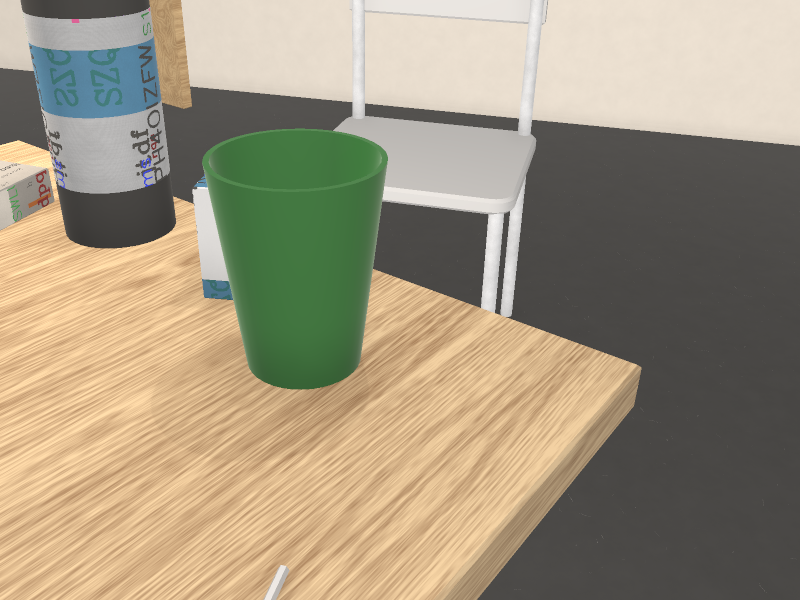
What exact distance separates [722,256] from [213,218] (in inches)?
84.03

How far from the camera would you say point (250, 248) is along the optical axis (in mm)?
375

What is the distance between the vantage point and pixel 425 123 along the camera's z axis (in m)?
1.85

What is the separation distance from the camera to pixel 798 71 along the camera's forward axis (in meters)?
3.10

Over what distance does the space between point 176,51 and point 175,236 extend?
9.942 feet

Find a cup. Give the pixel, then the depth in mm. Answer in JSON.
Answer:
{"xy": [298, 247], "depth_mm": 370}

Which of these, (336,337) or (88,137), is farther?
(88,137)

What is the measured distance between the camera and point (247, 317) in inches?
15.95

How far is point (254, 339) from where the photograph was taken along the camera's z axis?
1.348 feet

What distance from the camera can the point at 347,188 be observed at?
0.36 metres

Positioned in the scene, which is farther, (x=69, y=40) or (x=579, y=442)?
(x=69, y=40)

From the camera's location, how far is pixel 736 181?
286.6 centimetres

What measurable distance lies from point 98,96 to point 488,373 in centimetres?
29.5

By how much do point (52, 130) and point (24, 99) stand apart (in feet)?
11.16

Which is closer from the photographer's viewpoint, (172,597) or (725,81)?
(172,597)

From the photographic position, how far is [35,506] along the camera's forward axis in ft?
1.13

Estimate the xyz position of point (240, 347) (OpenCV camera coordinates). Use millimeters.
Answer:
(-88, 26, 454)

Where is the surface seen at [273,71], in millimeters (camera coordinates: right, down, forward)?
(-561, -1013, 3635)
